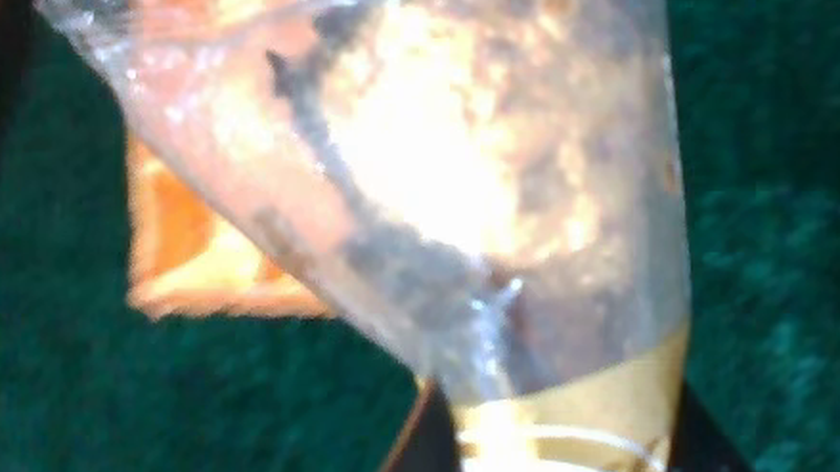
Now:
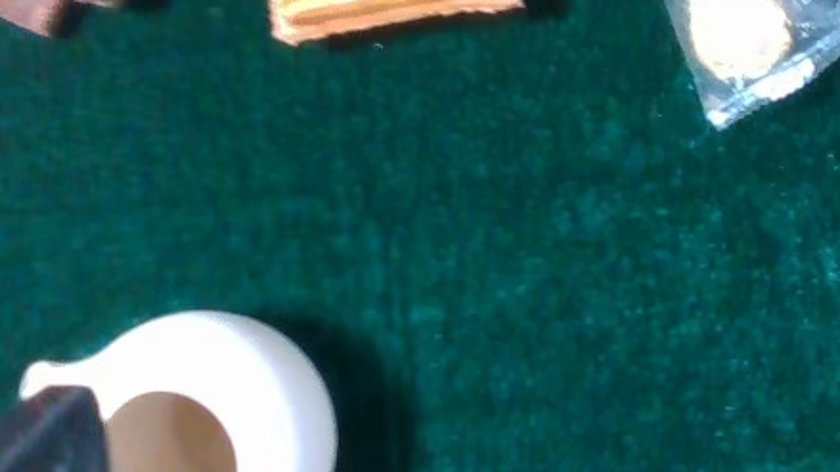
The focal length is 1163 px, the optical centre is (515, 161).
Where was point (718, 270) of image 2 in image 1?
out of view
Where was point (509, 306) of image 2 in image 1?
out of view
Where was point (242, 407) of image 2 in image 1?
out of view
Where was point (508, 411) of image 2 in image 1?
out of view
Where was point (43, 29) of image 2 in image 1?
out of view
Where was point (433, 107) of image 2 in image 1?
[375, 422]
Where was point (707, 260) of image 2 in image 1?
out of view
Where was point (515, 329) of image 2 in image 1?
out of view
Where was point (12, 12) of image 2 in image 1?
out of view
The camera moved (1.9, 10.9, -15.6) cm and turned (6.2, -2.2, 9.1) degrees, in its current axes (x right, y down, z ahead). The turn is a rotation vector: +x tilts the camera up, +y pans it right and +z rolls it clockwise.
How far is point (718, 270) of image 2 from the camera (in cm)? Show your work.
In image 1: out of view, so can't triangulate
Estimated depth ≈ 39.8 cm
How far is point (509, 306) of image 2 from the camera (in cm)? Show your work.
In image 1: out of view, so can't triangulate
Estimated depth ≈ 40.9 cm
